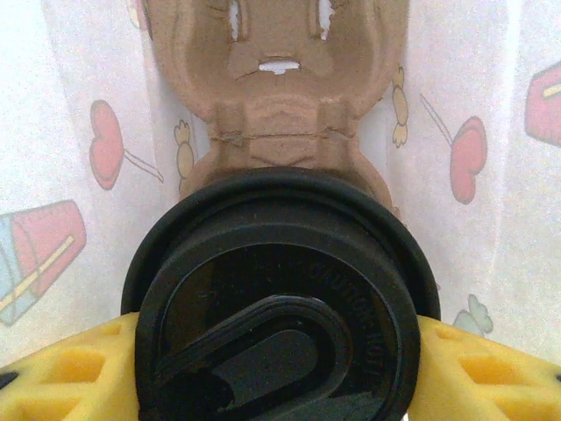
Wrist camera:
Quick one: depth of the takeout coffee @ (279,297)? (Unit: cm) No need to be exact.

7

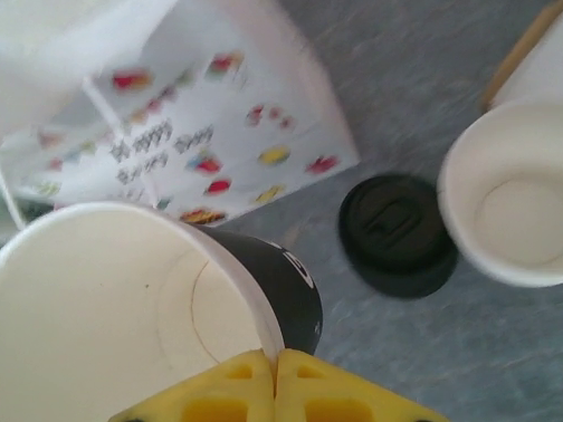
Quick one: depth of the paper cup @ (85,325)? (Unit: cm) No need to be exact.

14

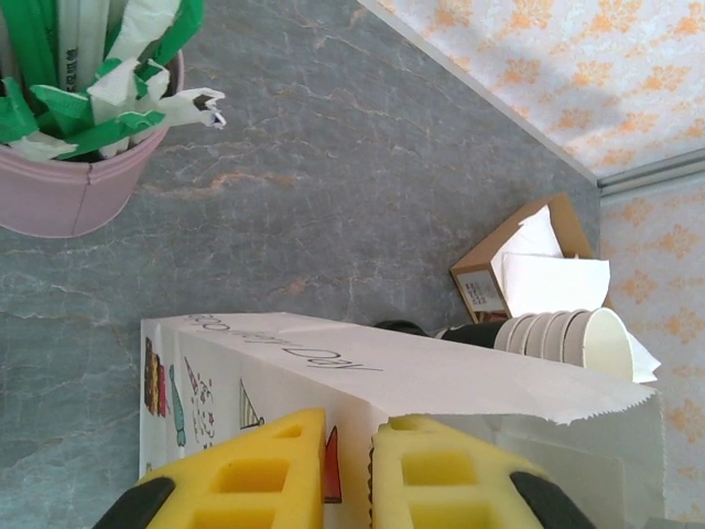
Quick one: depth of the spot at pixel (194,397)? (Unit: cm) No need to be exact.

18

